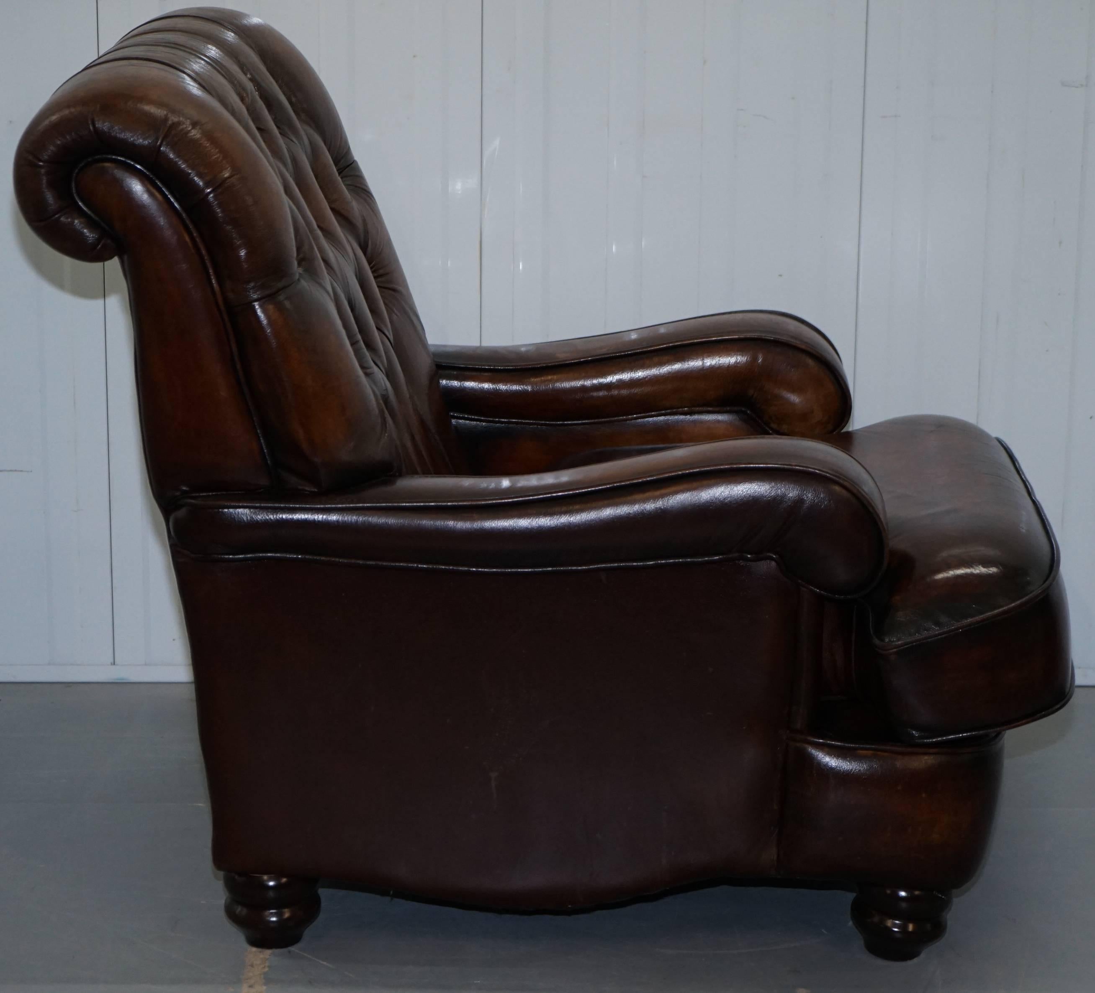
Measure how far the buttoned leather backrest at <239, 262> and the dark wood foot at <900, 920> are from each other.
A) 0.90 m B) 1.64 m
Answer: A
The armrest cushion at <580, 513>: less than 0.9 m from camera?
A) No B) Yes
Answer: A
How far away from the viewer does the dark wood foot at <900, 920> sit?
A) 1.82 m B) 0.58 m C) 1.03 m D) 3.24 m
Answer: A
From this vantage point, how far off is the buttoned leather backrest at <239, 262>?
A) 0.79 m B) 1.68 m
Answer: B
Where along the depth axis is the leather seat cushion at <960, 582>, counting from the camera?
A) 1.02 m B) 2.87 m C) 1.71 m D) 0.61 m
Answer: C
